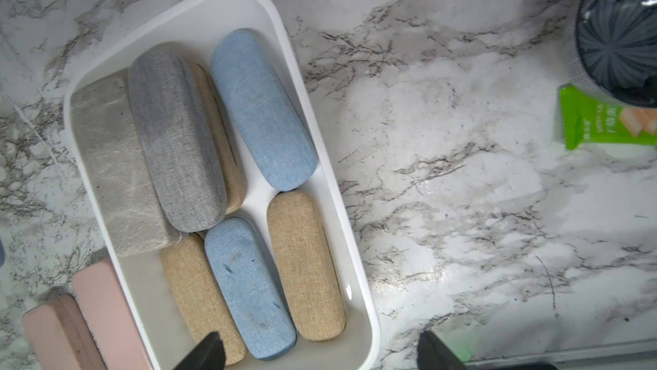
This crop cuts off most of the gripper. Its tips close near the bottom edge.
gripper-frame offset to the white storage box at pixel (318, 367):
left: 0.005 m; down: 0.165 m; forward: 0.102 m
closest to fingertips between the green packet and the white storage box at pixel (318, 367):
white storage box
